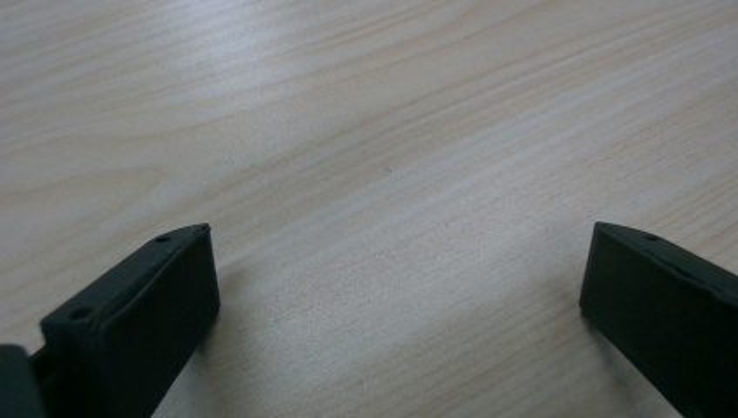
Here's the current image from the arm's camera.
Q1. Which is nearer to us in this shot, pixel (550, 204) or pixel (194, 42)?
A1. pixel (550, 204)

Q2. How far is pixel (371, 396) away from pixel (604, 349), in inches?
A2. ~2.7 inches

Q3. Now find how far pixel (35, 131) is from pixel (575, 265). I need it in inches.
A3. ~7.8 inches

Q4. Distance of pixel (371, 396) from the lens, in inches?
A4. ~4.1 inches

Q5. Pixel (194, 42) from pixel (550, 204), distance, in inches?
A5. ~6.3 inches

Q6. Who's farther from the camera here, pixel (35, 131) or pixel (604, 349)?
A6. pixel (35, 131)

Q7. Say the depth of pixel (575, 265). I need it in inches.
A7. ~4.7 inches

